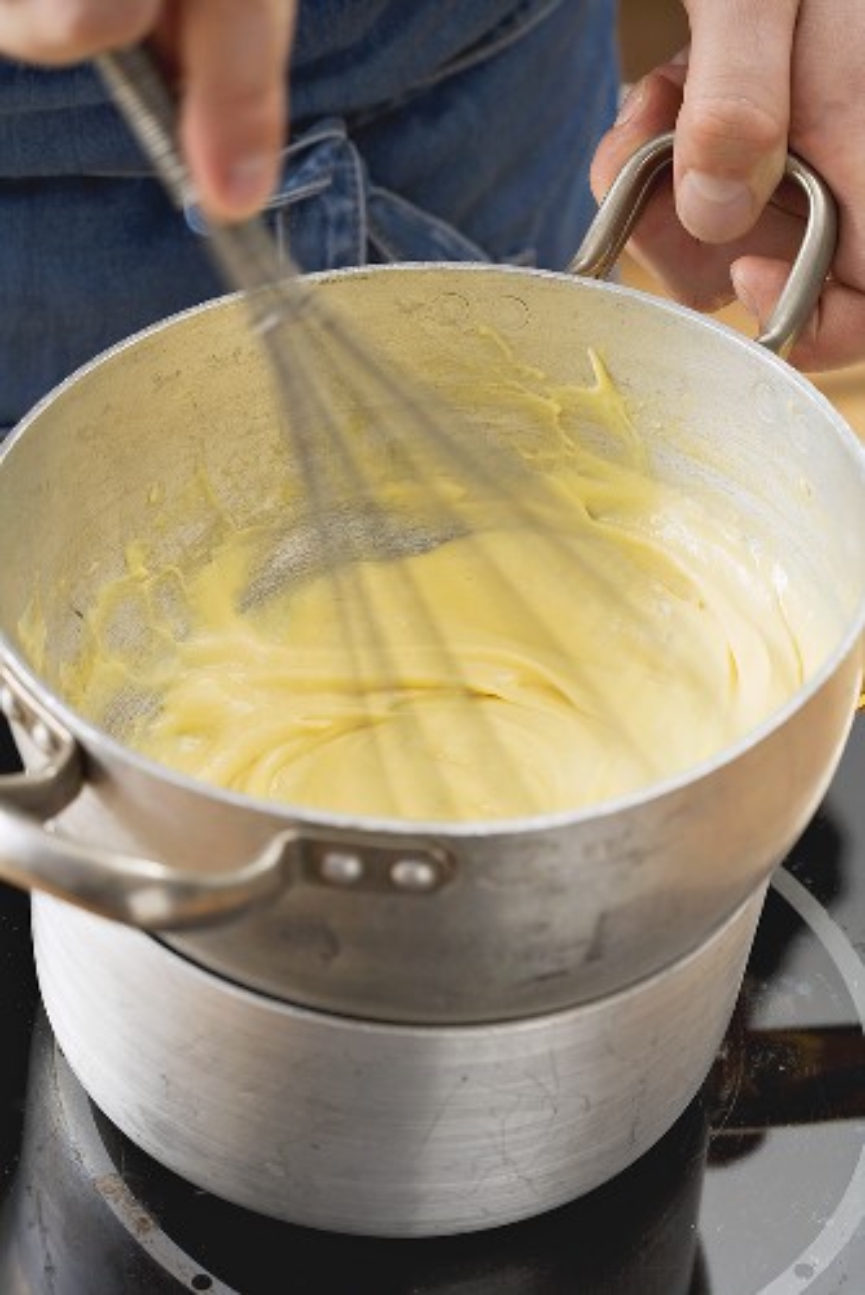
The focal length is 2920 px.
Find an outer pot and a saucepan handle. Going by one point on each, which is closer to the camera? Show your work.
Outer pot: pixel (376, 1083), depth ≈ 66.1 cm
Saucepan handle: pixel (638, 198), depth ≈ 80.5 cm
Compare the depths: 66.1 < 80.5
Closer to the camera: outer pot
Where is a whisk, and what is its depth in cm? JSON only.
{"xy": [379, 514], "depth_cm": 84.4}
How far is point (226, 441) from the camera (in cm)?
80.5
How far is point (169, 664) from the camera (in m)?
0.812
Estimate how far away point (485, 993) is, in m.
0.632
